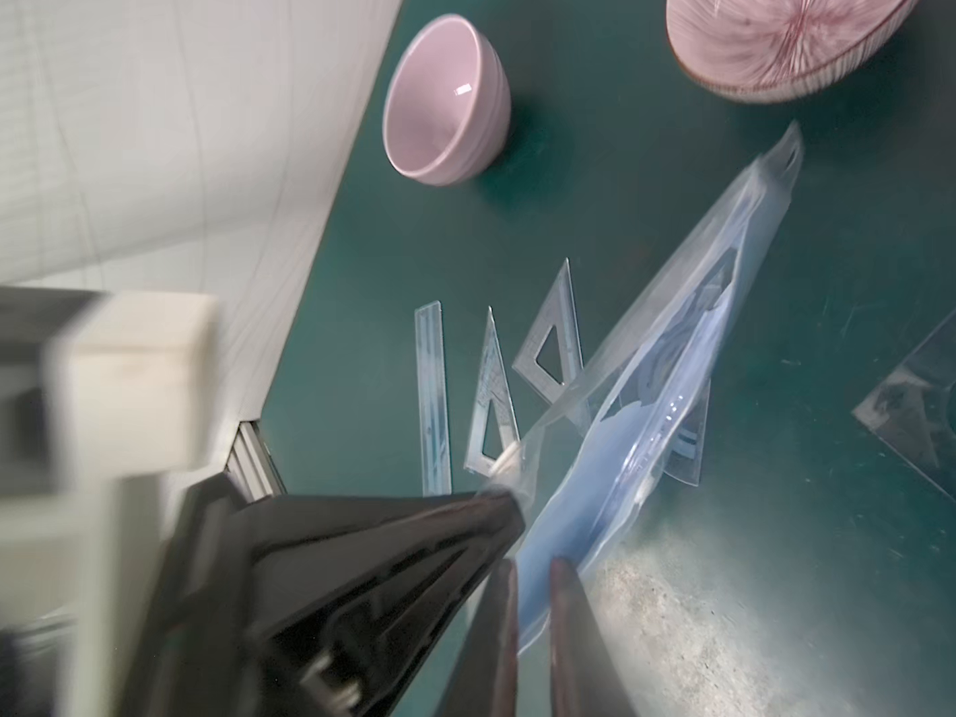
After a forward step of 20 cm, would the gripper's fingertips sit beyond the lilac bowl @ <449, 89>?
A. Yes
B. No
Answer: B.
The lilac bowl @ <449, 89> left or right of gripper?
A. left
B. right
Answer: A.
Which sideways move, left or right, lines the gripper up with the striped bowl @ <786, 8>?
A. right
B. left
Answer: A.
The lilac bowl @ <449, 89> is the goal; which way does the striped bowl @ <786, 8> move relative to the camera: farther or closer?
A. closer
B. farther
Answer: B.
